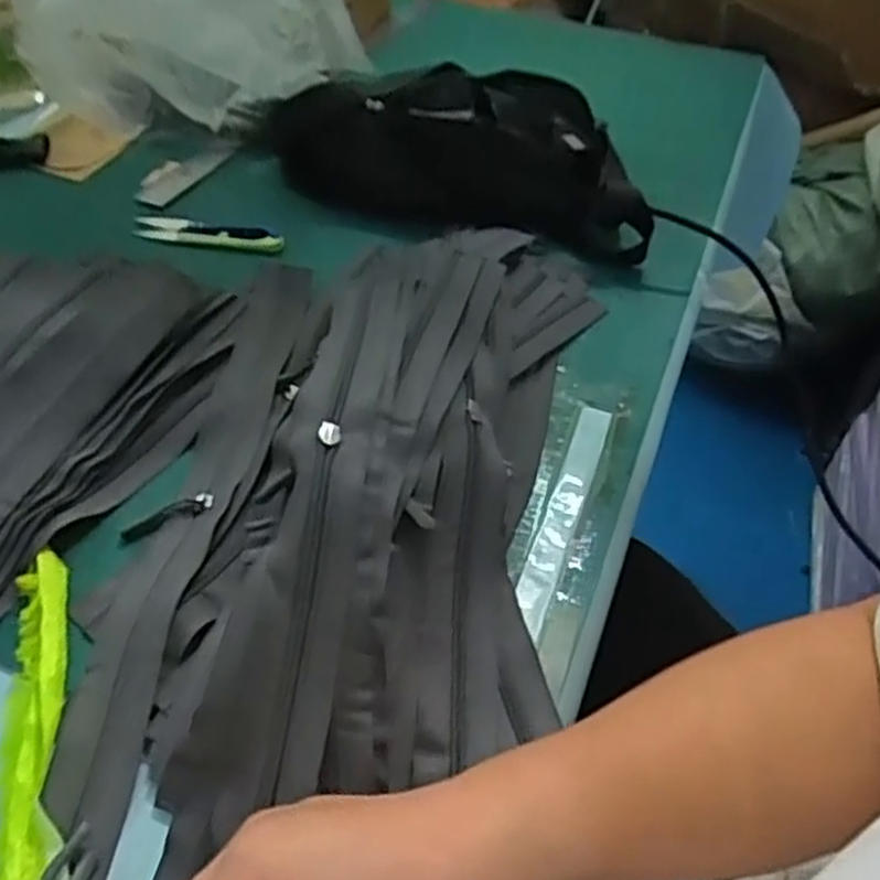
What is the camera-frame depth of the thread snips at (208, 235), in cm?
64.5
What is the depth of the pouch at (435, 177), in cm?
68.1
